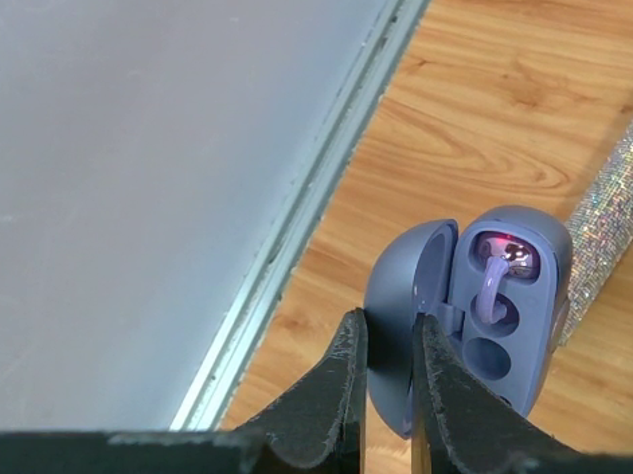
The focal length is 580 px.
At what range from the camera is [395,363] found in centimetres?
12.9

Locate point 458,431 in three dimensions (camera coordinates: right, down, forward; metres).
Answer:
(0.019, 0.026, 0.075)

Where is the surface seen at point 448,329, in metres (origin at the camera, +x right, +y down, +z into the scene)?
(0.034, 0.024, 0.146)

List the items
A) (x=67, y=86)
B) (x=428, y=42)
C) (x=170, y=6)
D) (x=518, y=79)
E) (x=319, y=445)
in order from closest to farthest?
1. (x=319, y=445)
2. (x=67, y=86)
3. (x=170, y=6)
4. (x=518, y=79)
5. (x=428, y=42)

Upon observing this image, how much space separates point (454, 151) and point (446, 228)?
0.298 m

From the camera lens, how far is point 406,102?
17.83 inches

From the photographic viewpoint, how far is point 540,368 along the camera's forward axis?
0.143 metres

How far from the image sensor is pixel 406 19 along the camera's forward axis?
48.8cm

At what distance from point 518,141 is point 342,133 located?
5.59 inches

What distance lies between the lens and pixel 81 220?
35.1 cm

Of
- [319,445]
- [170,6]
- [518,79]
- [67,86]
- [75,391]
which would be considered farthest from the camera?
[518,79]

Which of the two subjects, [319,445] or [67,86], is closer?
[319,445]

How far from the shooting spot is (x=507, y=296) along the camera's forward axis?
0.447ft

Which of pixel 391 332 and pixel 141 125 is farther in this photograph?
pixel 141 125

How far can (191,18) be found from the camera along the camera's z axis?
36.6cm

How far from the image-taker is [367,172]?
17.52 inches

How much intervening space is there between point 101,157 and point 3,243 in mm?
68

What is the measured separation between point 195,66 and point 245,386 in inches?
8.63

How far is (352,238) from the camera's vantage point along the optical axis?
43.1 cm

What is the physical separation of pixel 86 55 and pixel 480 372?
0.267 m

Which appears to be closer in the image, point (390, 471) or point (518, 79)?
point (390, 471)

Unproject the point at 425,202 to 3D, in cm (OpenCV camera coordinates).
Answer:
(8.0, -2.5, 42.0)
